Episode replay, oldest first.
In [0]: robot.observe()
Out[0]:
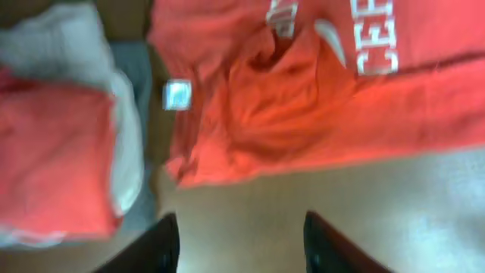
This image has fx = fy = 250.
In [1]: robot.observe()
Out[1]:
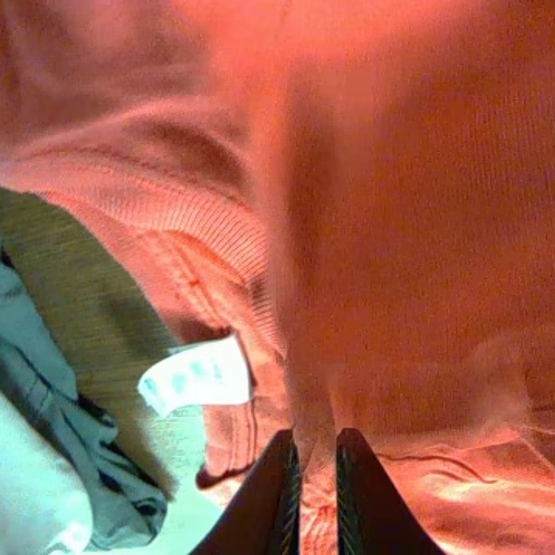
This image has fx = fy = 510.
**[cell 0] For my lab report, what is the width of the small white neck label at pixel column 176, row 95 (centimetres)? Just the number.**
4.5

